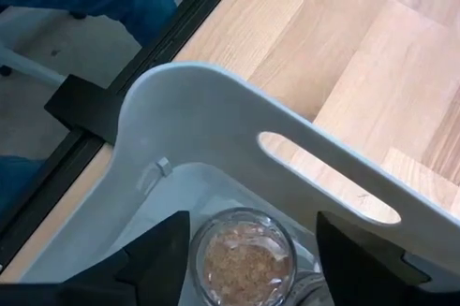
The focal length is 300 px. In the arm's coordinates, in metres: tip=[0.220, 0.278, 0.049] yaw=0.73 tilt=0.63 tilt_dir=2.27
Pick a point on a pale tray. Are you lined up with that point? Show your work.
Pale tray: pixel (203, 103)
Where the gripper would land, going straight down: (250, 222)
Error right in the image ≈ -0.018 m
Error up in the image ≈ 0.041 m
Image right, in the arm's axes = (cos(yaw), sin(yaw)) = (cos(0.73), sin(0.73)) = (0.745, 0.667)
Image up, in the arm's axes = (-sin(yaw), cos(yaw)) = (-0.667, 0.745)
Move = error right × image right + error up × image up = -0.018 × (0.745, 0.667) + 0.041 × (-0.667, 0.745) = (-0.041, 0.019) m
Goal = tip + move = (0.220, 0.278) + (-0.041, 0.019) = (0.179, 0.297) m
Length of the move = √((-0.041)² + 0.019²) = 0.045 m
Lined up (within 0.02 m)? 0.045 ≥ 0.02, so no
